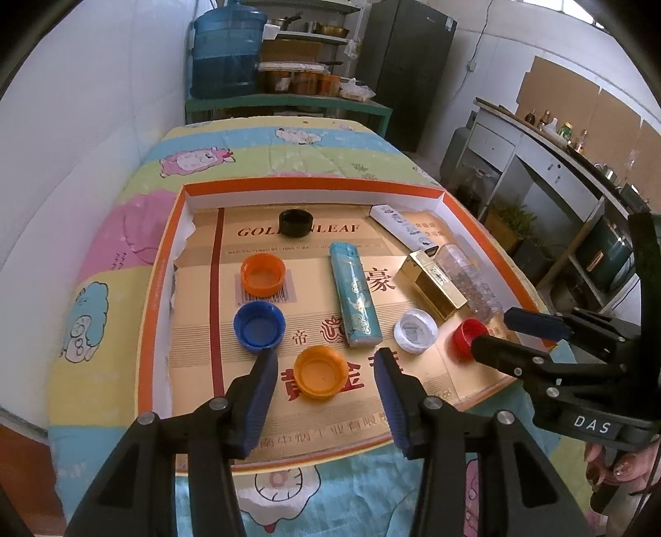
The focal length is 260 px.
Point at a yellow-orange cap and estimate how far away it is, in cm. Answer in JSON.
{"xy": [321, 371], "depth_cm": 13.8}
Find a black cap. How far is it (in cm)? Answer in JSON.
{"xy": [296, 223], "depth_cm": 21.3}
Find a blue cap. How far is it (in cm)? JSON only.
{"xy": [258, 326], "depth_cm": 14.5}
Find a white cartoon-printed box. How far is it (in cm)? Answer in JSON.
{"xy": [400, 225], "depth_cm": 23.8}
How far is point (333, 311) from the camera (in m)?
0.171
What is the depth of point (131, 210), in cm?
21.5
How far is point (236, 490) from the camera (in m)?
0.093
